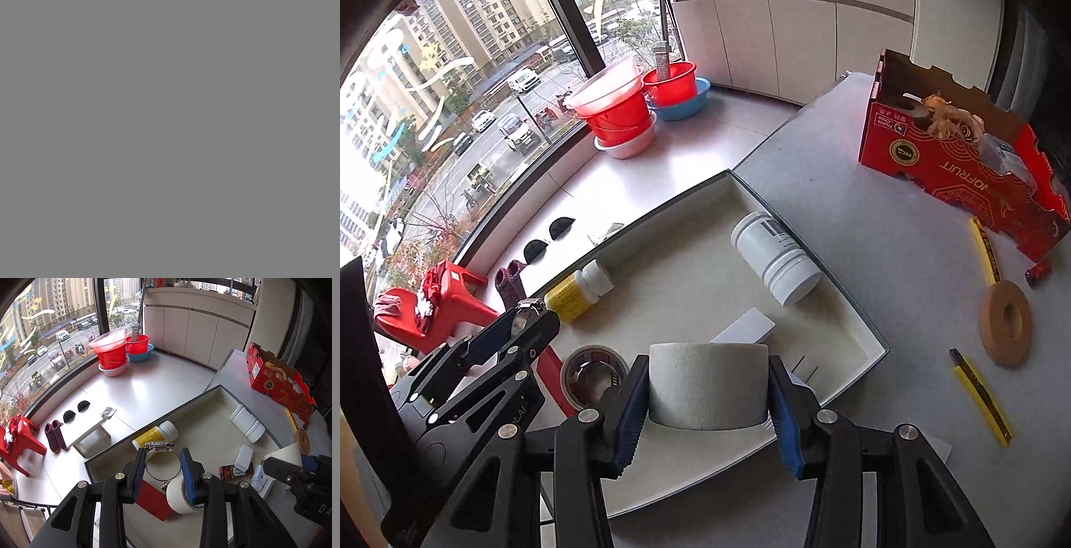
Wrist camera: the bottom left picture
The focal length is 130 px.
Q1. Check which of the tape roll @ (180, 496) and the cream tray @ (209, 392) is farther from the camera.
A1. cream tray

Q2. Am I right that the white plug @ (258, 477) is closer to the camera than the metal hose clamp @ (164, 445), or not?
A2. nope

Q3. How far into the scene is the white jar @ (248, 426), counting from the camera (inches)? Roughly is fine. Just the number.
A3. 7

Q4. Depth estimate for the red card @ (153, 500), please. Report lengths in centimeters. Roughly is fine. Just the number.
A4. 14

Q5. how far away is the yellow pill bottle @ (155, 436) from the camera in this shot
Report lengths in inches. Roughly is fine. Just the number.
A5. 7

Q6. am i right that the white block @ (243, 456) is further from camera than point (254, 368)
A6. nope

